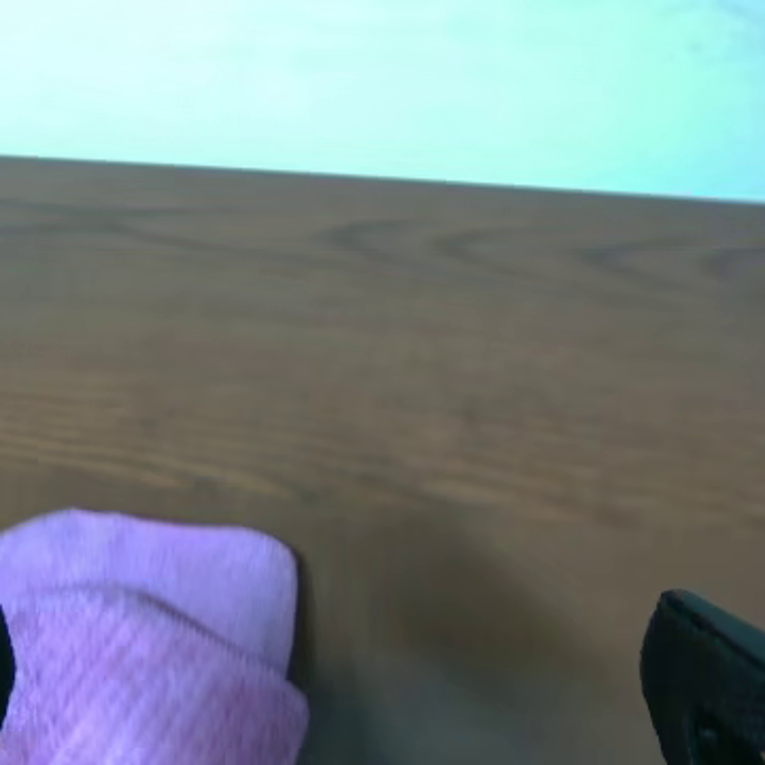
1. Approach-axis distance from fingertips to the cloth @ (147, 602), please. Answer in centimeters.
13.3 cm
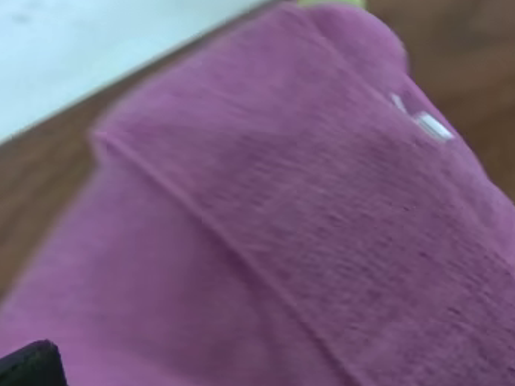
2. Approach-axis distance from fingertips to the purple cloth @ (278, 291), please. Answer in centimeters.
5.4 cm
